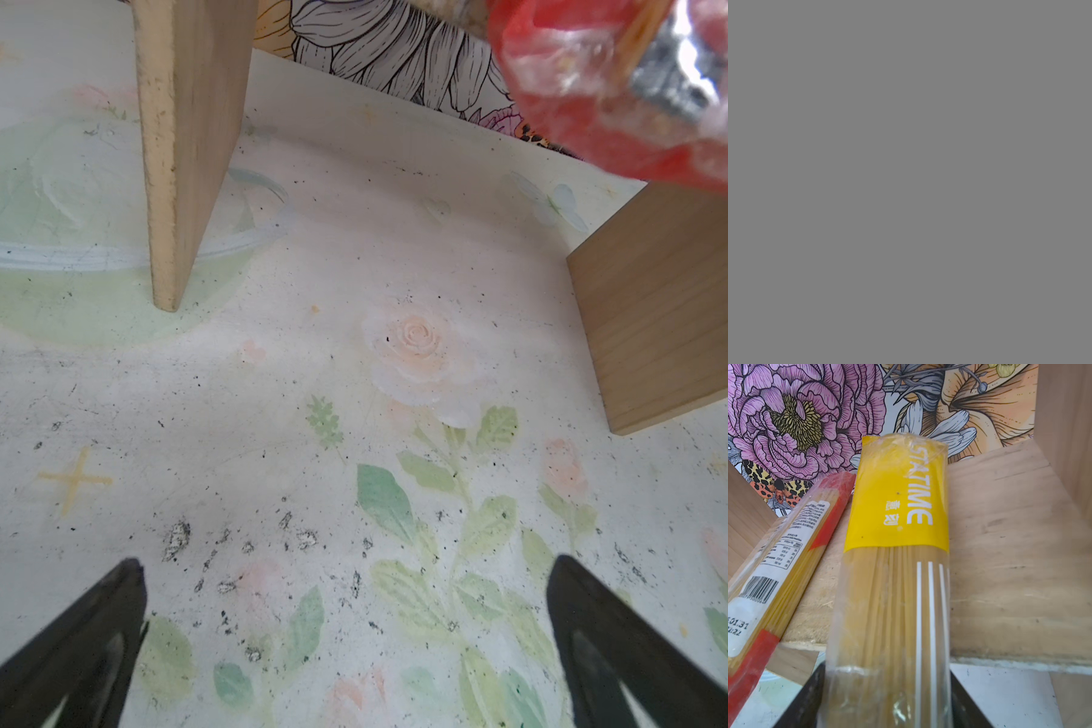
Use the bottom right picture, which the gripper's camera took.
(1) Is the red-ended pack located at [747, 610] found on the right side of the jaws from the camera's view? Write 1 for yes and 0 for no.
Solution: 0
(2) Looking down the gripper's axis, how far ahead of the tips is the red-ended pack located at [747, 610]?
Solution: 0.063 m
